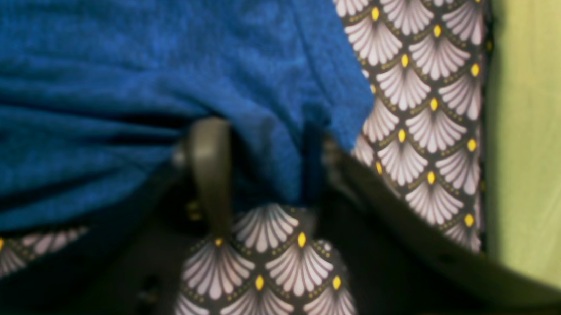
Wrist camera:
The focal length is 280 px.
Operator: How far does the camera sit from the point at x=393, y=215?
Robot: It's 7cm away.
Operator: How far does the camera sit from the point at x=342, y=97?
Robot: It's 12cm away.
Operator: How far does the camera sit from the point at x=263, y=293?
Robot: It's 12cm away.
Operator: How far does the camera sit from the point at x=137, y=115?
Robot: It's 9cm away.
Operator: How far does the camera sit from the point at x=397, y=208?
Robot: It's 7cm away.
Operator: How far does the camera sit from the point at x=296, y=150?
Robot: It's 11cm away.
